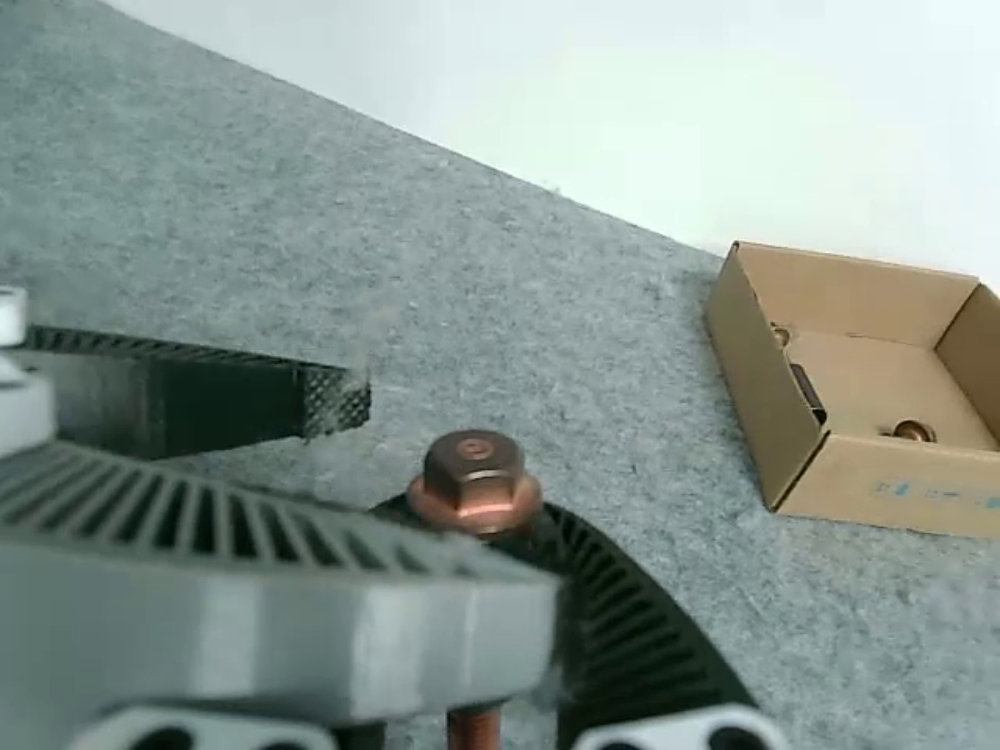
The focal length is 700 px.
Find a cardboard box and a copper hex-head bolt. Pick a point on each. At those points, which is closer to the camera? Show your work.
Cardboard box: pixel (894, 344), depth: about 43.3 cm
Copper hex-head bolt: pixel (474, 488), depth: about 10.3 cm
Compare the depths: 10.3 < 43.3
Answer: copper hex-head bolt
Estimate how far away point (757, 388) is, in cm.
33.1
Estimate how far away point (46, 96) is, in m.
0.498
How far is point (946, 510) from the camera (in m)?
0.310
